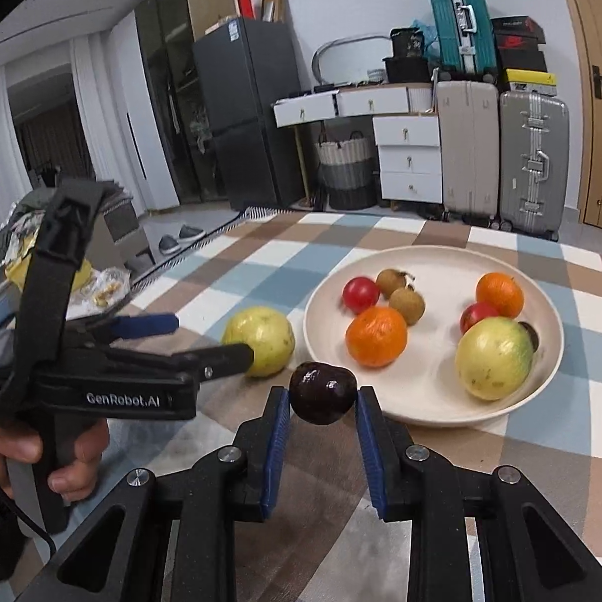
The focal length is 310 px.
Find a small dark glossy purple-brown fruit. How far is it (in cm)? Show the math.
Position in the image: (322, 393)
Endpoints: (315, 425), (329, 364)
Size in the image = √((329 − 315)² + (425 − 364)²) = 63 px
True size ≈ 2.6 cm
Depth = focal length × true size / size in the image = 310 × 2.6 / 63 = 12.8 cm
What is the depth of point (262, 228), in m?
0.477
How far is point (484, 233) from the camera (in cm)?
35.3
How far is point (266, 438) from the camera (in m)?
0.086
